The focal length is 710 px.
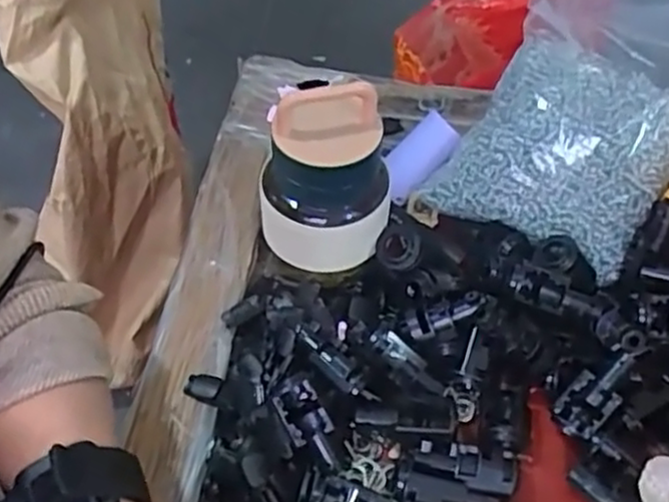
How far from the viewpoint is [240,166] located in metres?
0.503

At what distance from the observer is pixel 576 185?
1.358 feet

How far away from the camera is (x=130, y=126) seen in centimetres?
87.4

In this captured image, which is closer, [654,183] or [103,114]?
[654,183]

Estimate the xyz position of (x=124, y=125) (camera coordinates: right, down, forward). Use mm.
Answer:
(-255, -152, 866)

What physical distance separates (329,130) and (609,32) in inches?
7.56

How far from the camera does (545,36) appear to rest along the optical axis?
44.0 centimetres

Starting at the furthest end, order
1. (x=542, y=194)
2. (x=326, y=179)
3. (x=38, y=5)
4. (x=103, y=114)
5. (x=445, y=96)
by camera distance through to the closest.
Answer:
(x=103, y=114)
(x=38, y=5)
(x=445, y=96)
(x=542, y=194)
(x=326, y=179)

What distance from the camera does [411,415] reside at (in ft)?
1.285

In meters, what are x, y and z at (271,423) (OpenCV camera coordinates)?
(-0.033, 0.090, 0.372)

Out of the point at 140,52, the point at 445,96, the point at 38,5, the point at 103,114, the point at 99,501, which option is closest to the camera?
the point at 99,501

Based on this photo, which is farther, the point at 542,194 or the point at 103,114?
the point at 103,114

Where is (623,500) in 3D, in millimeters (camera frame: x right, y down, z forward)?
(142, 122, 351)

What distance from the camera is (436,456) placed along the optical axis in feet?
1.205

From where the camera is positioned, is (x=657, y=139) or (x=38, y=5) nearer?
(x=657, y=139)

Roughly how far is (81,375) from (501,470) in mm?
207

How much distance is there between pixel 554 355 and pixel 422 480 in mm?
103

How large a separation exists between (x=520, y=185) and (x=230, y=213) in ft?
0.608

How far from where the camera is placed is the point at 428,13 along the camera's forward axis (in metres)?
0.741

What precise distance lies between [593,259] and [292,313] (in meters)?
0.185

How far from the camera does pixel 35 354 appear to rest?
312 millimetres

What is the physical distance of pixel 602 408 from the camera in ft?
1.250

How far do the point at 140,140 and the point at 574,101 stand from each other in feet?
2.021
